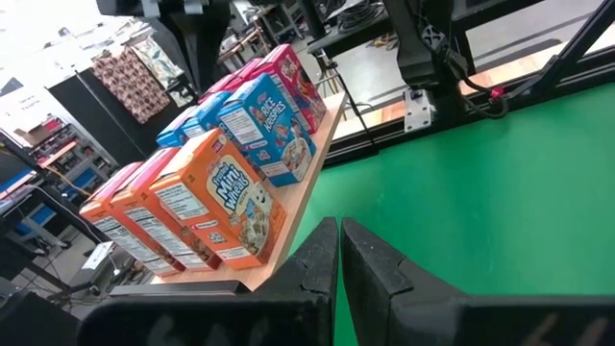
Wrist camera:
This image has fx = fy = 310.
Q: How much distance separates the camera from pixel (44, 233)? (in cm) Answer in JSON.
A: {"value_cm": 355}
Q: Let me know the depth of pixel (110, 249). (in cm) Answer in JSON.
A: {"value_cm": 286}
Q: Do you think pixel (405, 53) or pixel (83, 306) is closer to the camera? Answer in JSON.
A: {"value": "pixel (405, 53)"}
